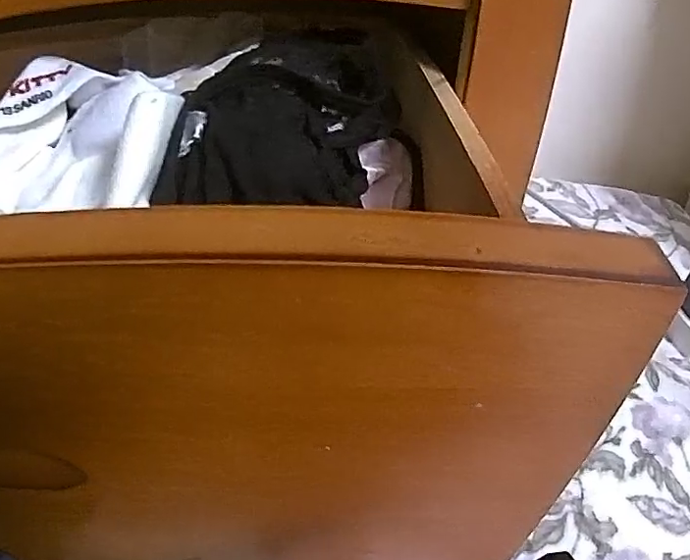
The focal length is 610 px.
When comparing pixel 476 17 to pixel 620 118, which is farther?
pixel 620 118

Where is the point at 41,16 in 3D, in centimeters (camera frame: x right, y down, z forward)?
(-19.1, -18.4, 33.6)

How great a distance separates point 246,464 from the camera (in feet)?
0.480

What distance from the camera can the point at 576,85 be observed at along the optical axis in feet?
2.223

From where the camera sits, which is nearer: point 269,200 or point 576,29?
point 269,200

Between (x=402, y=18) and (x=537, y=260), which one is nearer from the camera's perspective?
(x=537, y=260)

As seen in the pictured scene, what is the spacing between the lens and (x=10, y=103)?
0.268 metres

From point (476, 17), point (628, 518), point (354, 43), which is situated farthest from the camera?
point (628, 518)

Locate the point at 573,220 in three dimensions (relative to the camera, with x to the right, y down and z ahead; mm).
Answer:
(261, -74, 654)

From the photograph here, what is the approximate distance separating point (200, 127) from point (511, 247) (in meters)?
0.163

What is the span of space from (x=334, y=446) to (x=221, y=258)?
2.45 inches

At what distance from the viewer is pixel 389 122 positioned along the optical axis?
0.948ft

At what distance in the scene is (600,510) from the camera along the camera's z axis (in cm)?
36.8

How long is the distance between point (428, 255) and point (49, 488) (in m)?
0.125

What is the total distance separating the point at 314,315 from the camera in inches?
4.52

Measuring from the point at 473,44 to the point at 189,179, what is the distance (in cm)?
15.1

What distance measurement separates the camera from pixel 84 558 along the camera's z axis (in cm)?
18.1

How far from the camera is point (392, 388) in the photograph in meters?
0.131

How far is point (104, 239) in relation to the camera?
10.4 cm

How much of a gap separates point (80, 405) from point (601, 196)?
28.05 inches

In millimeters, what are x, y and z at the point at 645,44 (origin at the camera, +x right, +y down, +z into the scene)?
(374, -301, 641)

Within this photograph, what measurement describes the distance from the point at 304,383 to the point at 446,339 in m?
0.032

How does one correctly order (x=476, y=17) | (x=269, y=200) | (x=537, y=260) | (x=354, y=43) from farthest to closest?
(x=354, y=43) → (x=476, y=17) → (x=269, y=200) → (x=537, y=260)
